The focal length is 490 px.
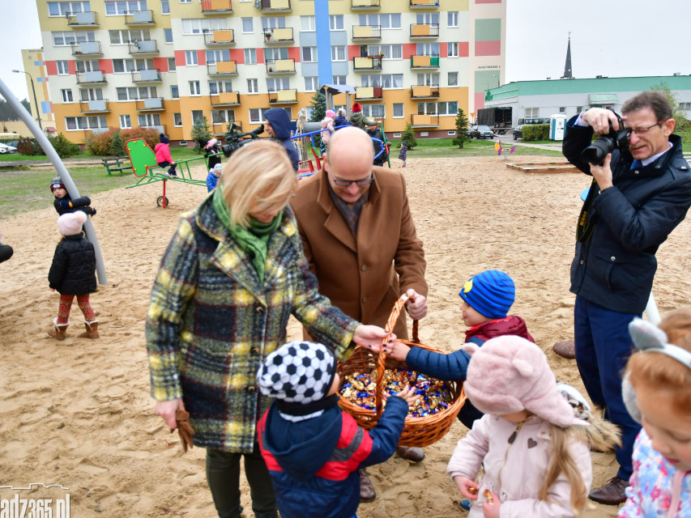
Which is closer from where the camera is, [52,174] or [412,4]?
[52,174]

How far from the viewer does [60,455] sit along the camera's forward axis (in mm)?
3257

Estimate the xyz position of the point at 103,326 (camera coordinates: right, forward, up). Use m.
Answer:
(-2.63, 5.42, -0.74)

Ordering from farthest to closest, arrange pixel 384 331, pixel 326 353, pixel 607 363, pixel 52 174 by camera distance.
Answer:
pixel 52 174 → pixel 607 363 → pixel 384 331 → pixel 326 353

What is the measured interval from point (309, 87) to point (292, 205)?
3996 cm

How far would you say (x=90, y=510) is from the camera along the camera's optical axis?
2.76 m

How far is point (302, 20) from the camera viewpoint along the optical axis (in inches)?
1522

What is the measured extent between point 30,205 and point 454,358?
15.2 metres

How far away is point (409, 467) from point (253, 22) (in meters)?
41.8

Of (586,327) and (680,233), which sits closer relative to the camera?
(586,327)

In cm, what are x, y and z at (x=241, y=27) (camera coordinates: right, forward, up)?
(-813, 3901, 1823)

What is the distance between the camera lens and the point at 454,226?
367 inches

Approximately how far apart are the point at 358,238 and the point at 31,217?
12184 mm

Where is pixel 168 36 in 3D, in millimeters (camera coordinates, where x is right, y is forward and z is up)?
(-14726, 41572, 18629)

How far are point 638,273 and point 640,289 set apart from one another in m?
0.08

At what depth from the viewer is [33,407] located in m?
3.86

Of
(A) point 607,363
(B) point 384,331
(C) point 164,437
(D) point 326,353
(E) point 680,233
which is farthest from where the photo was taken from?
(E) point 680,233

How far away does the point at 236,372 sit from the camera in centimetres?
196

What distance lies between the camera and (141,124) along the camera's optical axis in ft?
139

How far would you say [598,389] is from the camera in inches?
113

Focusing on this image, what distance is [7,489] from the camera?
294 centimetres

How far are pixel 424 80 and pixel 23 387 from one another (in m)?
40.1

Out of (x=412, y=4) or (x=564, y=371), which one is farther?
(x=412, y=4)
